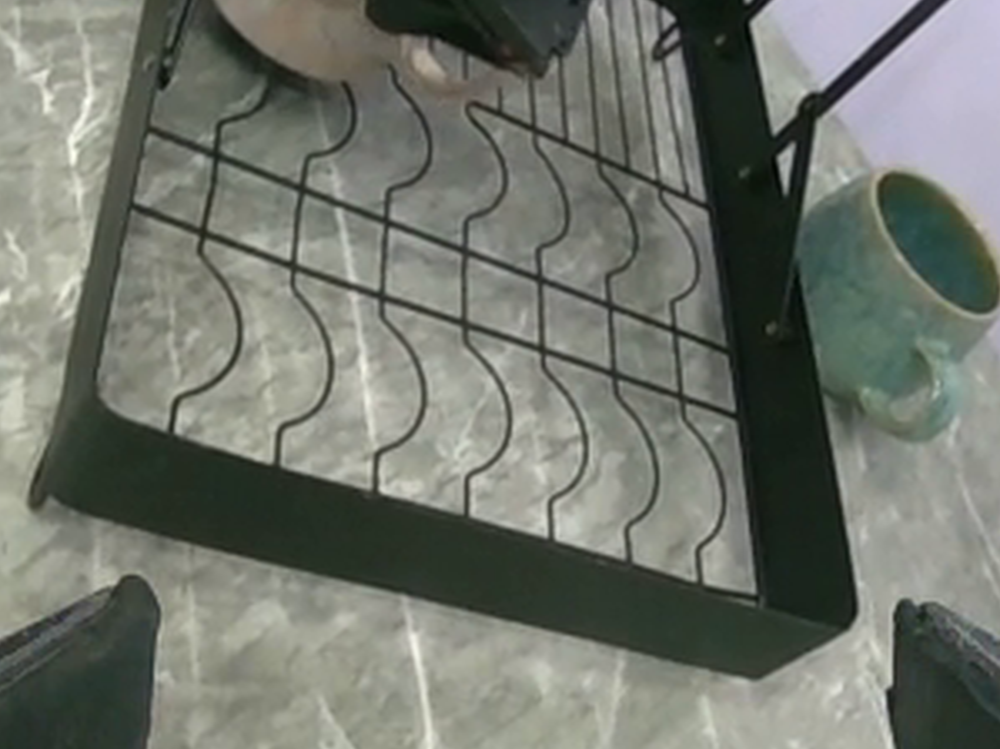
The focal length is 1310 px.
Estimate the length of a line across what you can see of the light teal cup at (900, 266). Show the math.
Real size ≈ 12.1 cm
Endpoints: (846, 402), (934, 185)
Size in pixels = √((934 − 846)² + (402 − 185)²) = 234 px
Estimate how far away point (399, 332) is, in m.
0.52
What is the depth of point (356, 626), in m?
0.44
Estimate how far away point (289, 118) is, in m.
0.54
